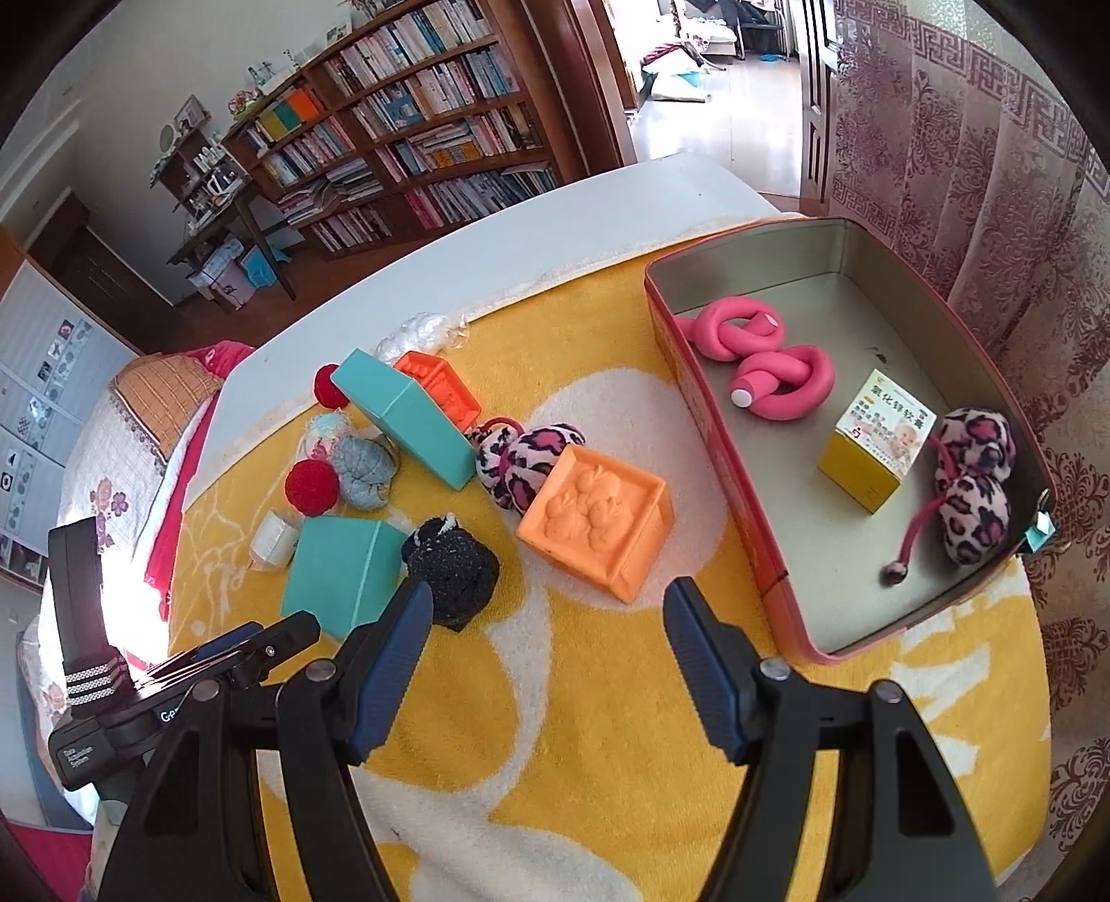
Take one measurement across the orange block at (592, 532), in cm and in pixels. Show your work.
True span ≈ 5.5 cm
Edges: (571, 572), (629, 464)
Span in pixels = √((629 - 571)² + (572 - 464)²) = 123 px
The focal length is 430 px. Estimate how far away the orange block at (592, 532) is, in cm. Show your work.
Distance from the camera = focal length · true span / span in pixels = 430 · 5.5 / 123 = 19.2 cm
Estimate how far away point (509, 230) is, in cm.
42.0
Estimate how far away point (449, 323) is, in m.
0.335
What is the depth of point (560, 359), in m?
0.302
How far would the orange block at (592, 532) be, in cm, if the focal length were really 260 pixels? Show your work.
Distance from the camera = focal length · true span / span in pixels = 260 · 5.5 / 123 = 11.6 cm
